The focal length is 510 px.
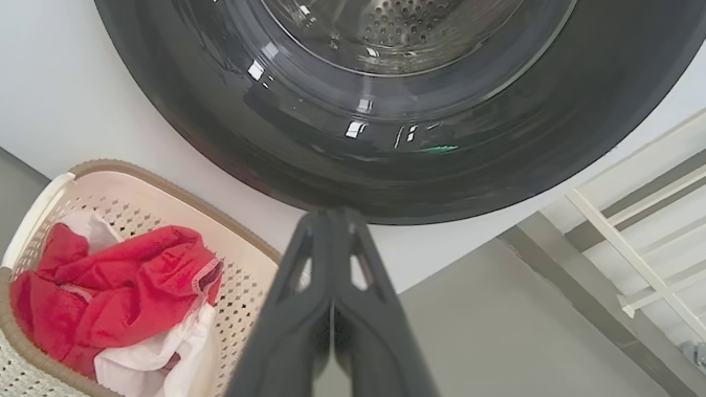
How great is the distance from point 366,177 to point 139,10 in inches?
10.00

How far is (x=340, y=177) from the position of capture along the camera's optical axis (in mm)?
507

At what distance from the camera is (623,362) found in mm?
1820

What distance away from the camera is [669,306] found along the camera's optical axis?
1.94 metres

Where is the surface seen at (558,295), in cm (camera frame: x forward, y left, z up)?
(174.9, -69.1, -32.8)

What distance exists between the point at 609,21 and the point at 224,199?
415mm

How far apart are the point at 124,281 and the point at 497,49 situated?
40.8 cm

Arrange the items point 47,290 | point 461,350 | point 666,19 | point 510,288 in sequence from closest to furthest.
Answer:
1. point 666,19
2. point 47,290
3. point 461,350
4. point 510,288

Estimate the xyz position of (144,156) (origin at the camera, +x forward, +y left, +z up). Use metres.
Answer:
(0.549, 0.228, 0.045)

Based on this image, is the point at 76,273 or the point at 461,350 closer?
the point at 76,273

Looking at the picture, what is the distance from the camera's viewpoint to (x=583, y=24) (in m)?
0.41

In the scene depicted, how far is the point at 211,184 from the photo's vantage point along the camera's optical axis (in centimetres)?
56.6

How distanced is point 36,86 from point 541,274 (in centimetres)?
158.1

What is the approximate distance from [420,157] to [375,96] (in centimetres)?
7.8

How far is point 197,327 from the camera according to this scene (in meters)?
0.48

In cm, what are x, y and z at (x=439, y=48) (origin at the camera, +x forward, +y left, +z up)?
(47.8, -8.2, 14.0)

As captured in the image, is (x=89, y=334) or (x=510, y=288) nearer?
(x=89, y=334)

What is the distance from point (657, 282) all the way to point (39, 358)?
1.96 meters

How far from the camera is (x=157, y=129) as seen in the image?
1.729 feet

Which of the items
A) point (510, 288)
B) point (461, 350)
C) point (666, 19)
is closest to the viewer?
point (666, 19)

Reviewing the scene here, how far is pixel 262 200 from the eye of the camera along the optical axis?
0.58 meters

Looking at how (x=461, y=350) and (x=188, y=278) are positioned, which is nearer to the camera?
(x=188, y=278)

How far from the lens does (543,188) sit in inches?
18.99
